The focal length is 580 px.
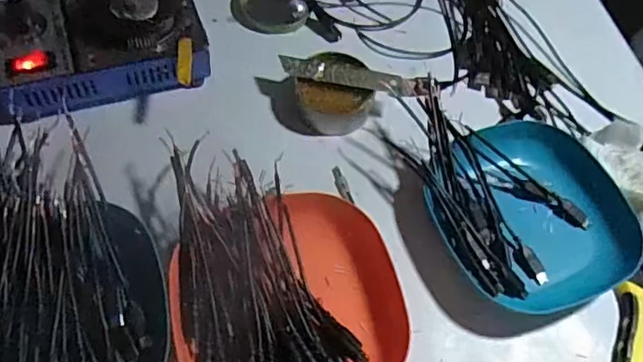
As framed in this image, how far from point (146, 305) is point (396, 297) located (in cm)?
15.5

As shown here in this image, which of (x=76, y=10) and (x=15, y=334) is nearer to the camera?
(x=15, y=334)

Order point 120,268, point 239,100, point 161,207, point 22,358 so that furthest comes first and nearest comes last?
point 239,100 → point 161,207 → point 120,268 → point 22,358

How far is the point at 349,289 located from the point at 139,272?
13.5 cm

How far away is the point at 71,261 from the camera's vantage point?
363 mm

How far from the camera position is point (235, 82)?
18.89 inches

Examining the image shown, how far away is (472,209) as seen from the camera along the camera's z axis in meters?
0.419

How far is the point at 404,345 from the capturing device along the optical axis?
0.352 m

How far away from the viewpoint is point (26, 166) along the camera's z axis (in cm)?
37.1

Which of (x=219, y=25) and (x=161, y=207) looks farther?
(x=219, y=25)

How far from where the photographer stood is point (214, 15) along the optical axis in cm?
51.1

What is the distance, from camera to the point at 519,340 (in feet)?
1.280

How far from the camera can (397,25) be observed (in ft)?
1.732

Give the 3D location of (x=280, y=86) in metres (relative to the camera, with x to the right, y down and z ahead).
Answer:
(-0.034, -0.078, 0.481)

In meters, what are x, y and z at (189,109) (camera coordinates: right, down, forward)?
(-0.103, -0.056, 0.458)

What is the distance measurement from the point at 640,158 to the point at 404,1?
24.5 centimetres

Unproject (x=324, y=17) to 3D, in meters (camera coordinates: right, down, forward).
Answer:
(0.003, -0.145, 0.516)

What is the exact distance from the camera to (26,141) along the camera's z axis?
37.5cm

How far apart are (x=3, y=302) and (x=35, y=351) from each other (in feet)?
0.115

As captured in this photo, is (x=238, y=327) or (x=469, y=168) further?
(x=469, y=168)

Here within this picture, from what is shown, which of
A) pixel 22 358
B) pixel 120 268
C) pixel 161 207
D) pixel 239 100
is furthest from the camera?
pixel 239 100

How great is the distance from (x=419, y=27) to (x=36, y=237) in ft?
1.177

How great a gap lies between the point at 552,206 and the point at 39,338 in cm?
35.7
